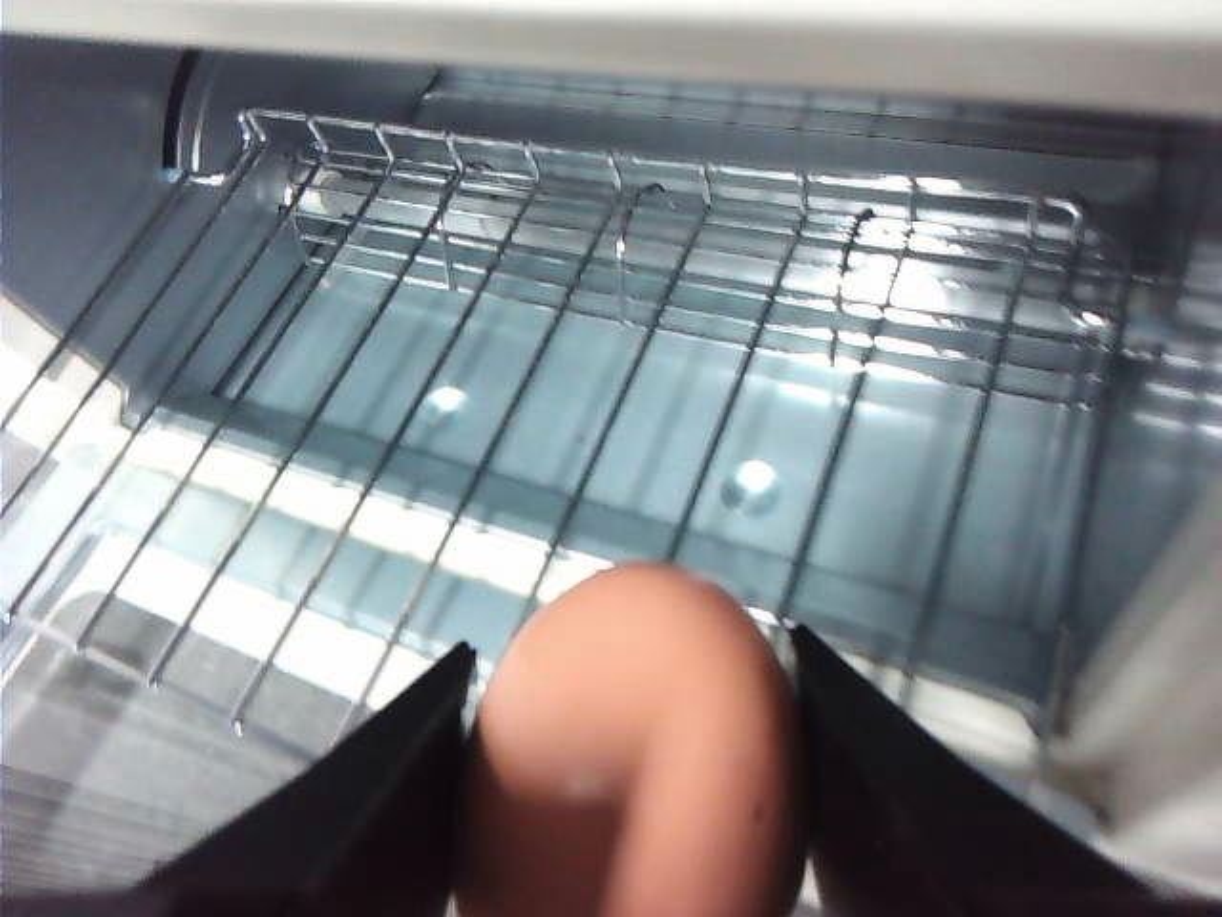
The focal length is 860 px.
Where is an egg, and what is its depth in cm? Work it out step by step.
Position in the image: (634, 763)
Endpoints: (470, 740), (797, 740)
Size in pixels = 797 - 470 = 327 px
Real size ≈ 3.7 cm
Distance = focal length · real size / size in pixels = 860 · 3.7 / 327 = 9.7 cm
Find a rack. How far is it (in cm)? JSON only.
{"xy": [936, 304], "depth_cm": 25.1}
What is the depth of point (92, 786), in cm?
24.7
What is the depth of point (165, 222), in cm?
26.5
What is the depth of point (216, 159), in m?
0.275
